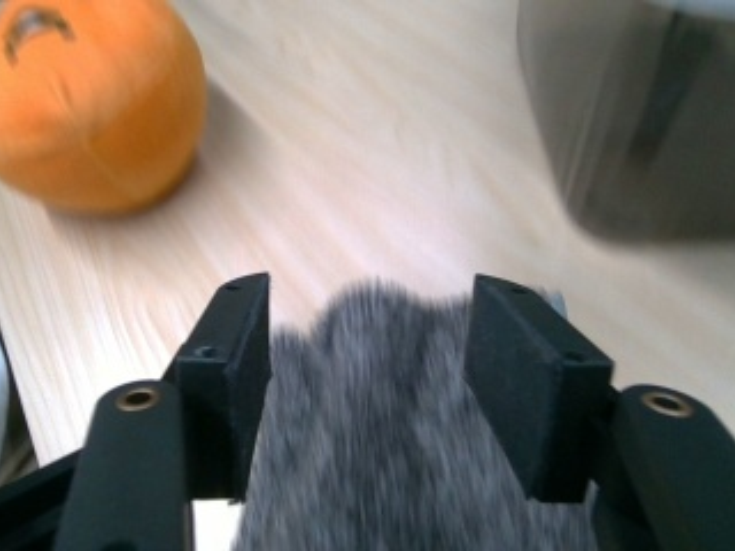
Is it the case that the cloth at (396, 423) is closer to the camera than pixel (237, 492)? no
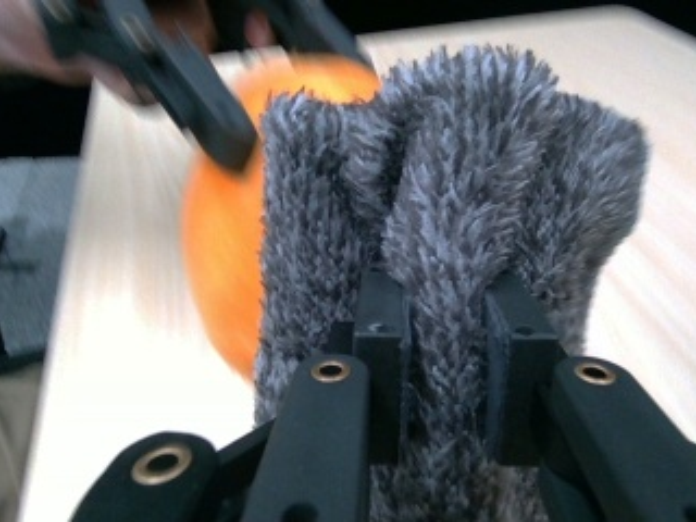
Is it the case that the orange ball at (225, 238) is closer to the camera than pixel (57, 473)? yes
